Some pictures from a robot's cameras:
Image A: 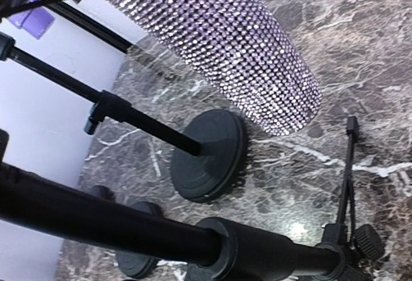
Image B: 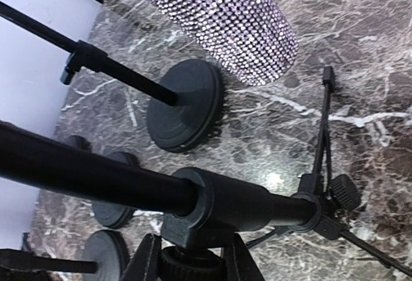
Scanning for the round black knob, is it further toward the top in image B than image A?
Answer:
Yes
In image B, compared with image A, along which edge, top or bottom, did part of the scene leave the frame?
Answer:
Top
